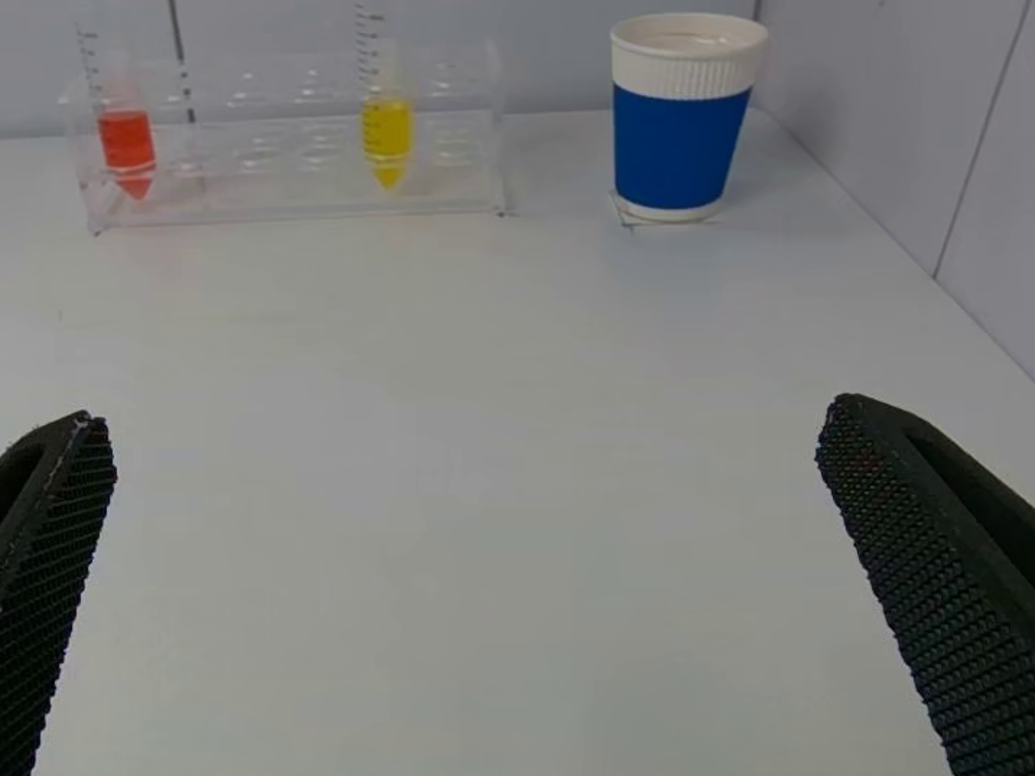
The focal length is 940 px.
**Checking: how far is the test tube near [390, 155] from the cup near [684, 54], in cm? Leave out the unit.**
15.8

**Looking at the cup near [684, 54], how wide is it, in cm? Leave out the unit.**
6.3

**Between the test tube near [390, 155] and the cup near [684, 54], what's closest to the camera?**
cup

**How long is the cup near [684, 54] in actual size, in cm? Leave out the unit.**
10.8

